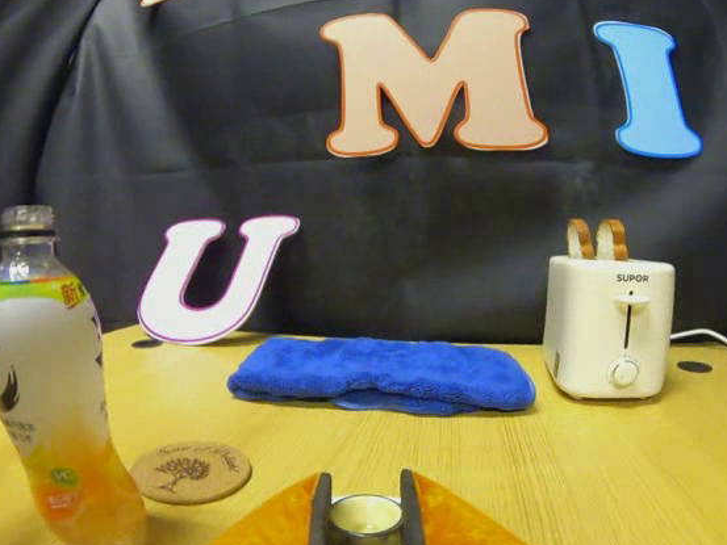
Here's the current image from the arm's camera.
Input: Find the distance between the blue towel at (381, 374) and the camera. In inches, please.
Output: Depth: 16.8 in.
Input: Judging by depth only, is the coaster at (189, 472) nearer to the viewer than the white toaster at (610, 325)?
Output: yep
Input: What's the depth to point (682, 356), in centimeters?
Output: About 52.0 cm.
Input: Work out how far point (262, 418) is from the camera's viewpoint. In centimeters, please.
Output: Close to 39.6 cm.
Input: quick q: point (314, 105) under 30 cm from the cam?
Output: nope
